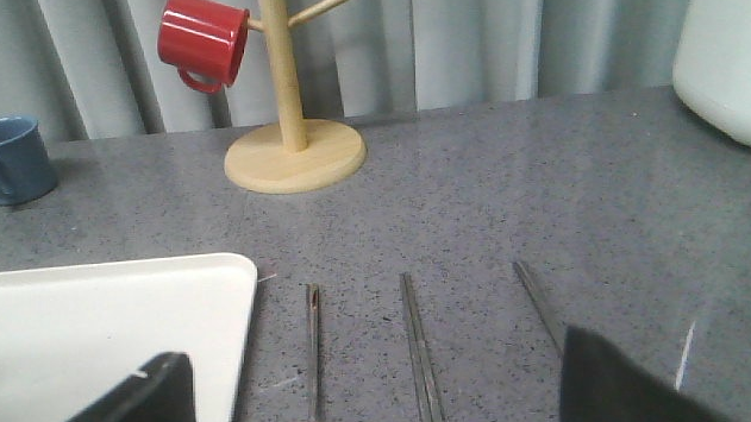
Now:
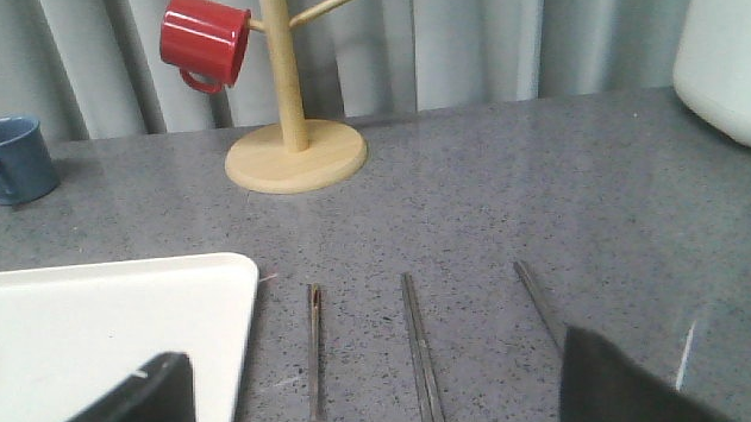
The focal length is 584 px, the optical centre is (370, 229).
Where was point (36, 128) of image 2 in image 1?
[34, 128]
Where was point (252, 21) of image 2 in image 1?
[251, 21]
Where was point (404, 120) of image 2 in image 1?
[403, 120]
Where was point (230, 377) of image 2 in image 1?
[229, 378]
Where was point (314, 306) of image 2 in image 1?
[313, 306]
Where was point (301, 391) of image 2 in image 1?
[300, 392]
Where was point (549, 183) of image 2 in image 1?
[548, 183]
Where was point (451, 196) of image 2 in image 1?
[450, 196]
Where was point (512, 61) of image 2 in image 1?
[511, 60]
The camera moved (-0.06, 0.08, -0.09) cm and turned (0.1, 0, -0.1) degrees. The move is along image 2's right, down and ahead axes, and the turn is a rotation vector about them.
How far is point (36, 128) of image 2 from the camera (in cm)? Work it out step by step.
Match in image 1: (34, 128)
Lens distortion: small
Without the rotation = (34, 128) rotated by (-0.1, 0, 0.1) degrees = (34, 128)
Shift in x = 34 - 36 = -2 px, too small to triangulate
Estimated depth ≈ 58.3 cm
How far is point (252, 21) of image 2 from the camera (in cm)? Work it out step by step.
Match in image 1: (251, 21)
Lens distortion: small
Without the rotation = (251, 21) rotated by (-0.1, 0, 0.1) degrees = (251, 22)
Shift in x = 251 - 252 = -1 px, too small to triangulate
Estimated depth ≈ 54.2 cm
